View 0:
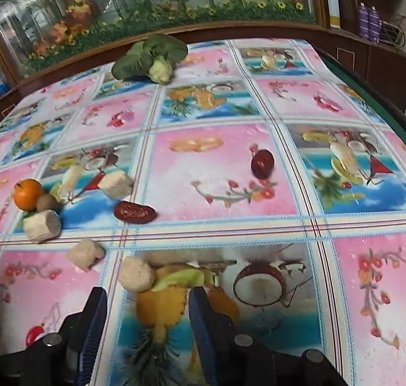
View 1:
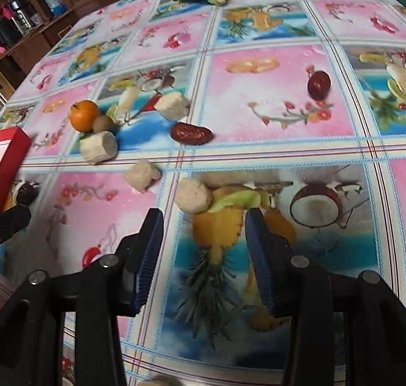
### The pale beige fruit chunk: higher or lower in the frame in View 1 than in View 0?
higher

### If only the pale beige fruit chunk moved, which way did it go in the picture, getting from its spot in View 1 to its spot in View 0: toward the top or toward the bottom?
toward the bottom

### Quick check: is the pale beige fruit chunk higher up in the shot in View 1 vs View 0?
yes

